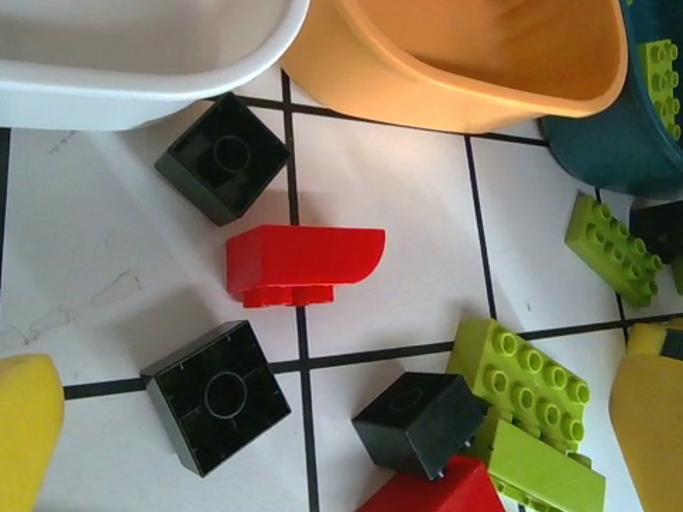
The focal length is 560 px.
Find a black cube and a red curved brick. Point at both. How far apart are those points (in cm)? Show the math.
Black cube: at (223, 160), depth ≈ 18.3 cm
Red curved brick: at (301, 261), depth ≈ 17.7 cm
Difference in the image plane ≈ 4.1 cm
Depth difference = 18.3 - 17.7 = 0.6 cm
Straight-line distance = sqrt(difference in the image plane^2 + depth difference^2) = sqrt(4.1^2 + 0.6^2) = 4.1 cm
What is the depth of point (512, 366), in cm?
22.8
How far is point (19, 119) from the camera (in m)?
0.159
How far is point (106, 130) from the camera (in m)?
0.182
